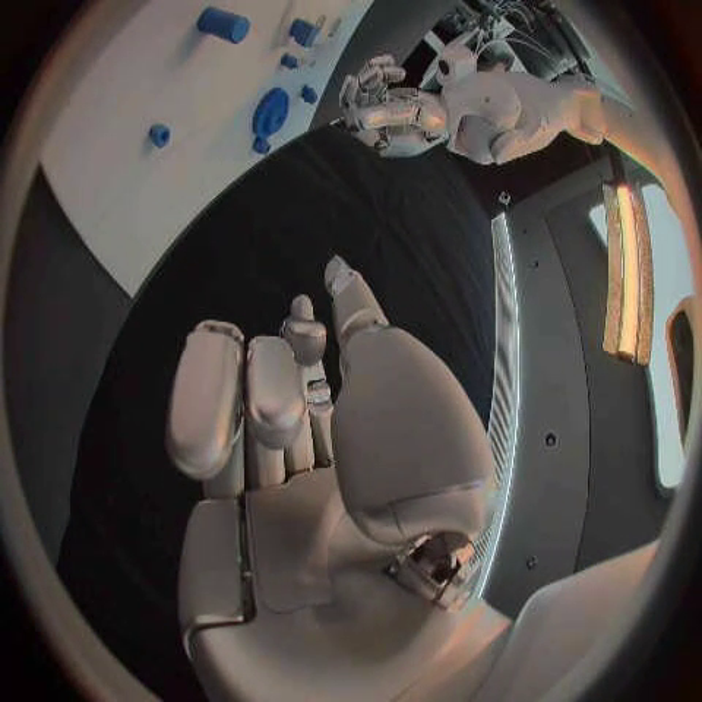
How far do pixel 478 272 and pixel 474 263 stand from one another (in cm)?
7.5

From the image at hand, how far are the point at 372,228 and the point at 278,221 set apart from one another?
1.338 ft

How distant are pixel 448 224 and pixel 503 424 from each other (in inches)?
48.58

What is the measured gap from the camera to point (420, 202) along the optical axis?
3.445 feet

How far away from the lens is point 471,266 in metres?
1.305

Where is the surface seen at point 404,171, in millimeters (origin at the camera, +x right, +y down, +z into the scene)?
(371, -907, 1026)

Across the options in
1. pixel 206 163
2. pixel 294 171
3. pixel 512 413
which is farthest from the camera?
pixel 512 413

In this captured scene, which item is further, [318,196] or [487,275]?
[487,275]

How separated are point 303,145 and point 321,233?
377 millimetres

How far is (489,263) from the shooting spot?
1580 millimetres

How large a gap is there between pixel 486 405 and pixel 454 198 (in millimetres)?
1408

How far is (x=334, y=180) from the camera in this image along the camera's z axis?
2.364ft

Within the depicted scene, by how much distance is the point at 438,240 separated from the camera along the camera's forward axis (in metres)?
1.078

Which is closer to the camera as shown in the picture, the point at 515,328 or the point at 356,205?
the point at 356,205

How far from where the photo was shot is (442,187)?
1.298 meters

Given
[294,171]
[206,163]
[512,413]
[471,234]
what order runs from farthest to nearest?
1. [471,234]
2. [512,413]
3. [294,171]
4. [206,163]

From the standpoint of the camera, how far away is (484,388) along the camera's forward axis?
1176mm

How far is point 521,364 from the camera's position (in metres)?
1.203

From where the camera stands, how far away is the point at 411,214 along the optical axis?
975 millimetres

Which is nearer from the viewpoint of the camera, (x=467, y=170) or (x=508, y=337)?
(x=508, y=337)

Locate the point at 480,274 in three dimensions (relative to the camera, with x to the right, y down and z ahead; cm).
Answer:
(113.2, -51.5, 138.9)

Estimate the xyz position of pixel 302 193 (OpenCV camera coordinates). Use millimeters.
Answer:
(-162, -466, 636)

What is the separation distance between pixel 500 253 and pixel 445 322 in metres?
1.613
